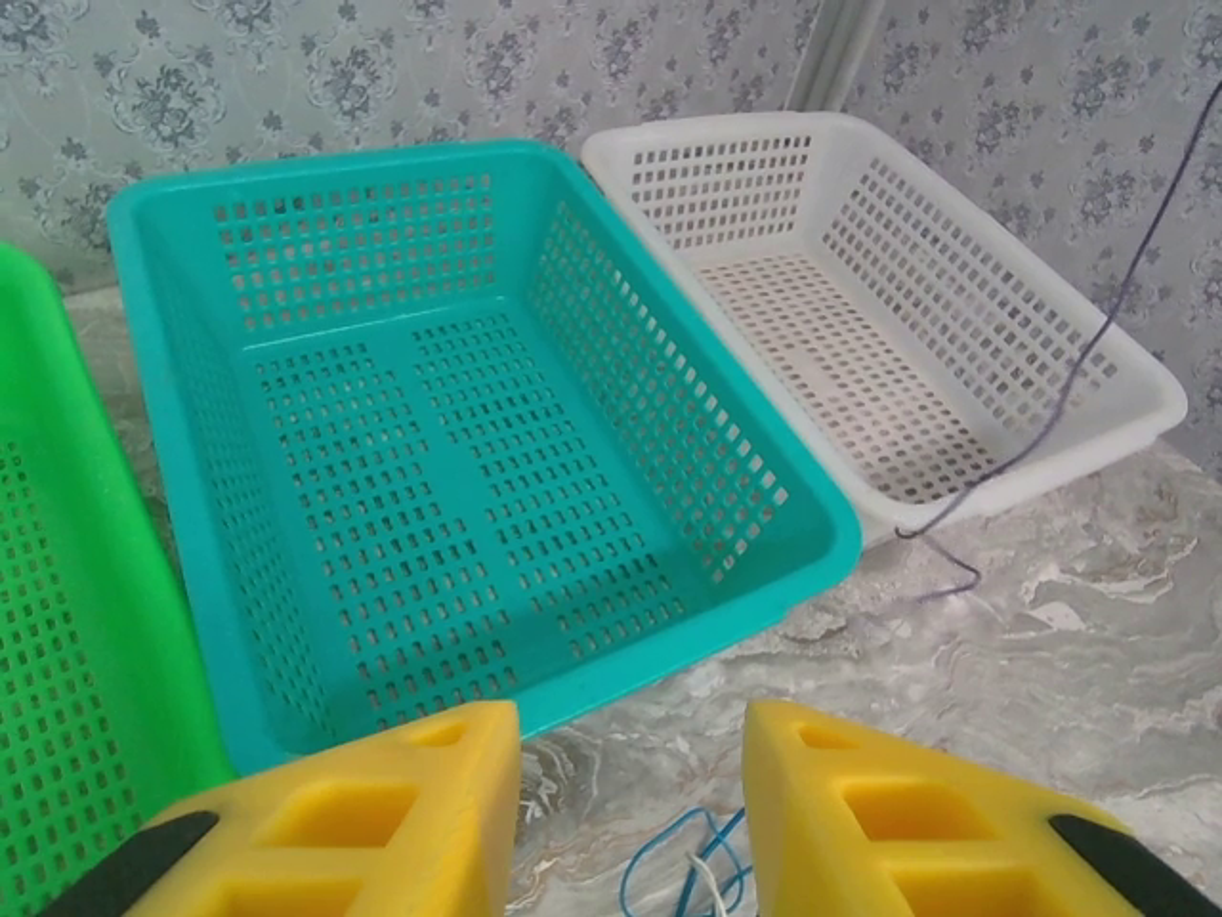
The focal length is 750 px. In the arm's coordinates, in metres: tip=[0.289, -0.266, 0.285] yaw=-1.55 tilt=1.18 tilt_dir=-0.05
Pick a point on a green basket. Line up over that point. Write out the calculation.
Green basket: pixel (107, 725)
Going straight down, the gripper lands: below the picture
Gap right in the picture: about -0.182 m
Gap up in the picture: about 0.090 m
Picture right, in the arm's axes = (cos(yaw), sin(yaw)) = (cos(-1.55), sin(-1.55)) = (0.021, -1.000)
Picture up, in the arm's axes = (-sin(yaw), cos(yaw)) = (1.000, 0.021)
Move = gap right * picture right + gap up * picture up = -0.182 * (0.021, -1.000) + 0.090 * (1.000, 0.021) = (0.086, 0.184) m
Goal = tip + move = (0.289, -0.266) + (0.086, 0.184) = (0.375, -0.082) m
Distance to move = sqrt(0.086^2 + 0.184^2) = 0.203 m
Lined up before moving (within 0.02 m)? 0.203 >= 0.02, so no
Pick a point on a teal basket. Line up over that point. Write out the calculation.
Teal basket: pixel (472, 467)
Going straight down, the gripper lands: below the picture
Gap right in the picture: about -0.048 m
Gap up in the picture: about 0.253 m
Picture right, in the arm's axes = (cos(yaw), sin(yaw)) = (cos(-1.55), sin(-1.55)) = (0.021, -1.000)
Picture up, in the arm's axes = (-sin(yaw), cos(yaw)) = (1.000, 0.021)
Move = gap right * picture right + gap up * picture up = -0.048 * (0.021, -1.000) + 0.253 * (1.000, 0.021) = (0.252, 0.053) m
Goal = tip + move = (0.289, -0.266) + (0.252, 0.053) = (0.541, -0.213) m
Distance to move = sqrt(0.252^2 + 0.053^2) = 0.258 m
Lined up before moving (within 0.02 m)? 0.258 >= 0.02, so no
